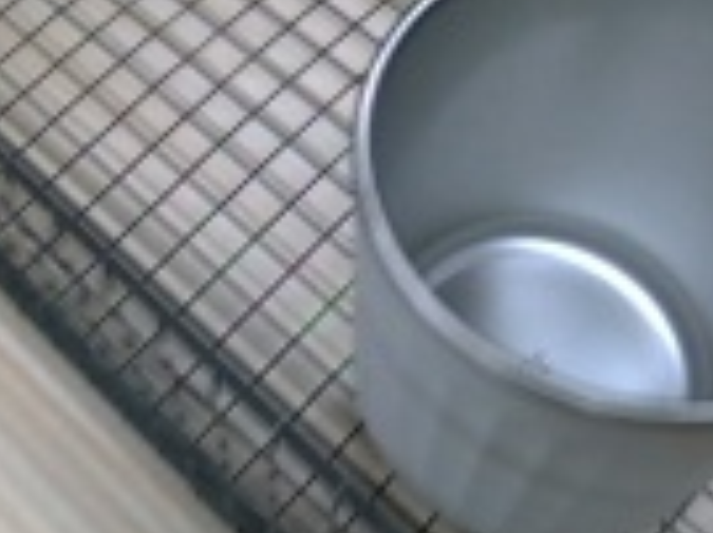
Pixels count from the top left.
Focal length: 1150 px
**Question:** Find the depth of point (145, 13). In metres, please. Round it.
**Answer:** 0.33

**Question:** Find the depth of point (23, 87). In metres, please. Round it.
**Answer:** 0.31

**Question:** Find the depth of the shiny metal cup at (646, 229). In metres, please. Round it.
**Answer:** 0.26

**Question:** Find the depth of point (245, 145). In metres, please. Round it.
**Answer:** 0.31

